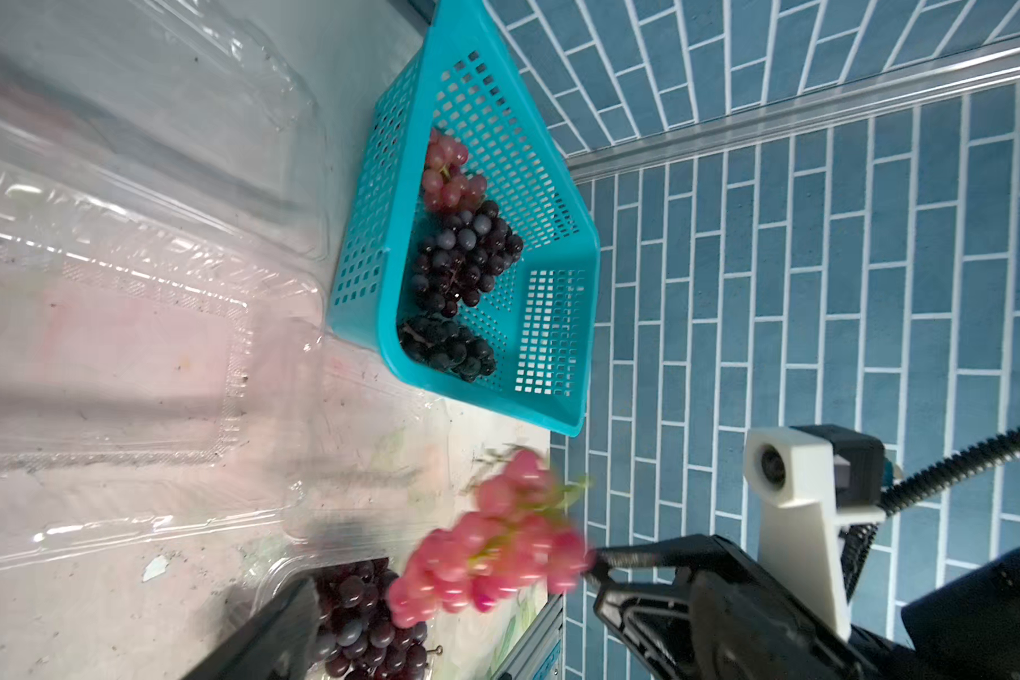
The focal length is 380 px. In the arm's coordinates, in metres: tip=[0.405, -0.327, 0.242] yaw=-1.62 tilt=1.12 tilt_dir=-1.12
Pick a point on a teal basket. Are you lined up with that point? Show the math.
Teal basket: pixel (457, 90)
Going straight down, the gripper lands at: (142, 461)
Gap right in the image ~ 0.183 m
Gap up in the image ~ 0.259 m
Image right, in the arm's axes = (cos(yaw), sin(yaw)) = (cos(-1.62), sin(-1.62)) = (-0.049, -0.999)
Image up, in the arm's axes = (-sin(yaw), cos(yaw)) = (0.999, -0.049)
Move = gap right * image right + gap up * image up = 0.183 * (-0.049, -0.999) + 0.259 * (0.999, -0.049) = (0.250, -0.196) m
New position = tip + move = (0.405, -0.327) + (0.250, -0.196) = (0.655, -0.523) m
Distance to move = sqrt(0.250**2 + (-0.196)**2) = 0.318 m
Lined up (within 0.02 m)? 0.318 >= 0.02, so no
